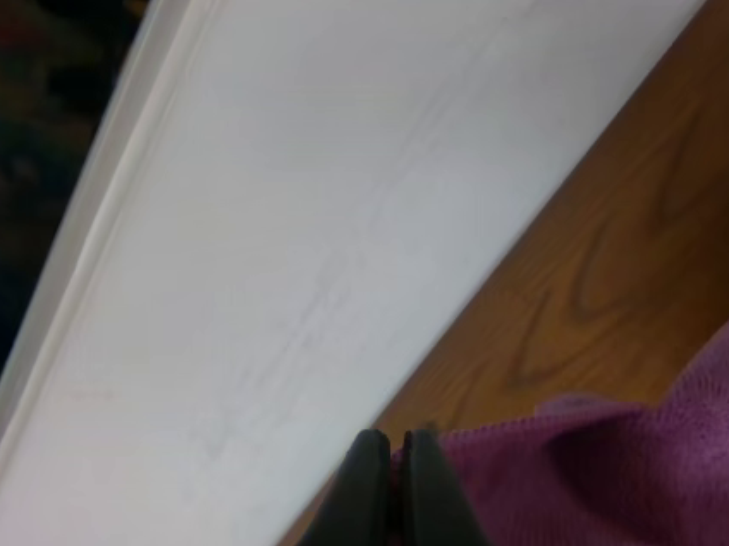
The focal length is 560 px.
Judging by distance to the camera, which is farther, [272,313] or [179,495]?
[179,495]

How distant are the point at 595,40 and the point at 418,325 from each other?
13.33 inches

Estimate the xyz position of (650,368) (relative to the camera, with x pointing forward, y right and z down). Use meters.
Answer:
(0.441, 0.233, 0.078)

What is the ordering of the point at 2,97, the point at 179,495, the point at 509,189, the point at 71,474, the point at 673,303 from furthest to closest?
the point at 2,97
the point at 179,495
the point at 71,474
the point at 509,189
the point at 673,303

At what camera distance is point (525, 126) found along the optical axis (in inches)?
20.28

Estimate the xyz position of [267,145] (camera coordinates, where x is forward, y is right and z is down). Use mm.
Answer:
(454, -77, -103)

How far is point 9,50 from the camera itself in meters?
1.909

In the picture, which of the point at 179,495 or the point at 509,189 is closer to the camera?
the point at 509,189

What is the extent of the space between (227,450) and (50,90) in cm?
185.4

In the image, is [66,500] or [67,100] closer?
[66,500]

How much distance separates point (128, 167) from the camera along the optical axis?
0.432 metres

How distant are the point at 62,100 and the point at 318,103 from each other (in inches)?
78.16

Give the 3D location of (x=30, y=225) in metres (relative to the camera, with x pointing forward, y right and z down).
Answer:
(1.839, -1.073, -0.153)

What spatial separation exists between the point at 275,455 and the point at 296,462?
0.120 feet

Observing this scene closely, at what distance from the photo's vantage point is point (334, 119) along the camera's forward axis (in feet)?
1.503

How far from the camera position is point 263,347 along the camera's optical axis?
0.584 metres

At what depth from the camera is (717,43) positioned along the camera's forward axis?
453 mm

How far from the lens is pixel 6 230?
1.789 meters

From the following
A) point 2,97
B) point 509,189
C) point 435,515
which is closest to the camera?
point 435,515

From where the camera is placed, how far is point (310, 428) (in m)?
0.687

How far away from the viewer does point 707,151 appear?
1.447 feet

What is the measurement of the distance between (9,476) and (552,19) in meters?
0.690

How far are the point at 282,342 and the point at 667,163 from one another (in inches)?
15.88
